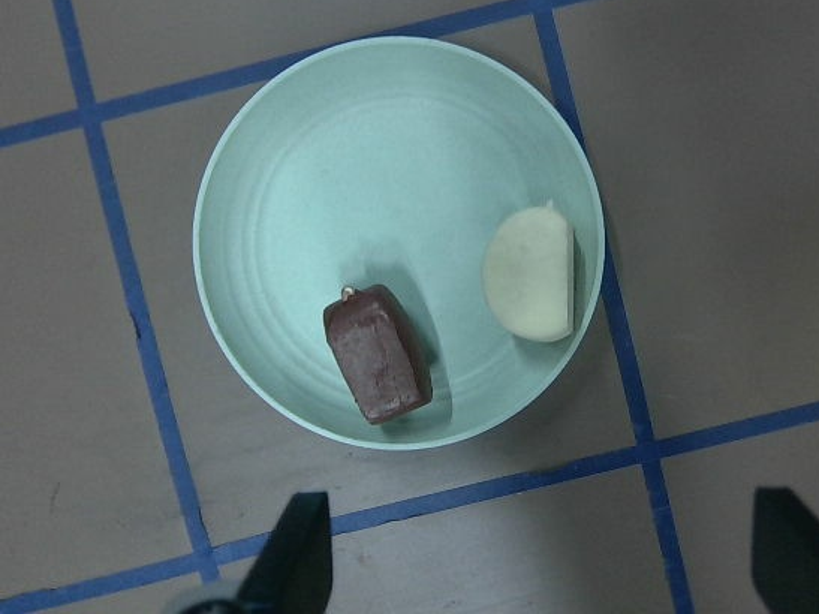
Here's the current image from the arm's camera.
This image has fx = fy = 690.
**distance camera the pale green plate seen at (x=378, y=163)
Use mm. Return JSON.**
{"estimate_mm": 357}

**86 mm wide hole, the pale green plate seen at (x=378, y=163) pass or not
Return JSON.**
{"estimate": false}

